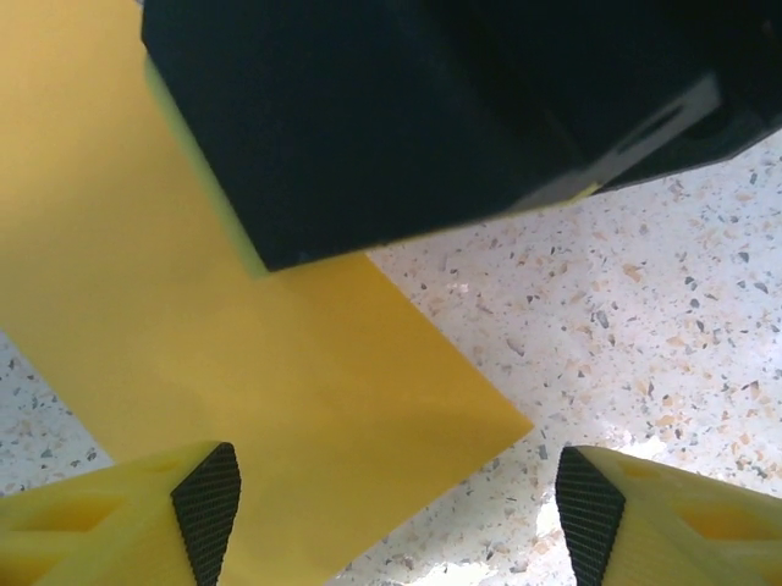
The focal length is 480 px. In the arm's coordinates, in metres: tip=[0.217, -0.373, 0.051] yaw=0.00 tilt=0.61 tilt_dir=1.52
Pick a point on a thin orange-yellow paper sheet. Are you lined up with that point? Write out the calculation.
Thin orange-yellow paper sheet: pixel (354, 415)
Where the gripper would land, going straight down: (392, 433)
Gap right in the image: about -0.011 m
Gap up in the image: about 0.004 m
Image right, in the arm's axes = (cos(yaw), sin(yaw)) = (cos(0.00), sin(0.00)) = (1.000, 0.000)
Image up, in the arm's axes = (-sin(yaw), cos(yaw)) = (0.000, 1.000)
Move = gap right * image right + gap up * image up = -0.011 * (1.000, 0.000) + 0.004 * (0.000, 1.000) = (-0.011, 0.004) m
Target = tip + move = (0.217, -0.373) + (-0.011, 0.004) = (0.206, -0.369) m
Distance to move = sqrt((-0.011)^2 + 0.004^2) = 0.012 m
Lined up (within 0.02 m)? 0.012 < 0.02, so yes
